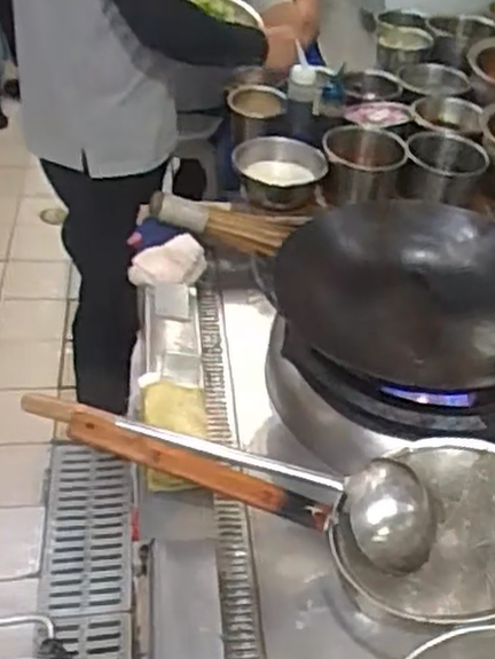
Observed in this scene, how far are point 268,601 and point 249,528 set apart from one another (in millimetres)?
89

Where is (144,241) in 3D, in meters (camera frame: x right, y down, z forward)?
(-0.169, -0.147, 1.412)

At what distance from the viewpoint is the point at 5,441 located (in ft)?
6.650

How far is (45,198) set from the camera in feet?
8.871

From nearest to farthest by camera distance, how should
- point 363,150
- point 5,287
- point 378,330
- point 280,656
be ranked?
point 280,656
point 378,330
point 363,150
point 5,287

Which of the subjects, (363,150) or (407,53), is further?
(407,53)

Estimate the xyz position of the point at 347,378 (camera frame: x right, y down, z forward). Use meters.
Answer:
(0.139, 0.069, 1.093)

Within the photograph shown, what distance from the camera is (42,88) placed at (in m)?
1.497

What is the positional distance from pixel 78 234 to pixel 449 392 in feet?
2.984

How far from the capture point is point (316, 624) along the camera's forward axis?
91.3 cm

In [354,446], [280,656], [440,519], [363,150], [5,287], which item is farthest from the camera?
[5,287]

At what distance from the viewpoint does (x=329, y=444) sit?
3.757 feet

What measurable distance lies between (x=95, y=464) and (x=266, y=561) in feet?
3.138

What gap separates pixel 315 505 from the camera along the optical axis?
94.2cm

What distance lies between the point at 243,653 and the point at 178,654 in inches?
3.93

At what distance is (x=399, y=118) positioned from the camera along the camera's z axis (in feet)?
5.058

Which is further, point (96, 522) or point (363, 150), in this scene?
point (96, 522)

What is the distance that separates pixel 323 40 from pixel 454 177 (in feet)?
2.966

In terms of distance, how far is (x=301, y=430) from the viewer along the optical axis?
118.2 cm

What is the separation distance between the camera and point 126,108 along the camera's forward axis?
149.0 cm

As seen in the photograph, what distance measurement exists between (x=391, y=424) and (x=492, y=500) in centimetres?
16.0

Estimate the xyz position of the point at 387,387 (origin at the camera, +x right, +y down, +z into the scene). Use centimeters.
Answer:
(18.7, 7.8, 104.9)

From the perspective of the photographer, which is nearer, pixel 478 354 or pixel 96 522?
pixel 478 354
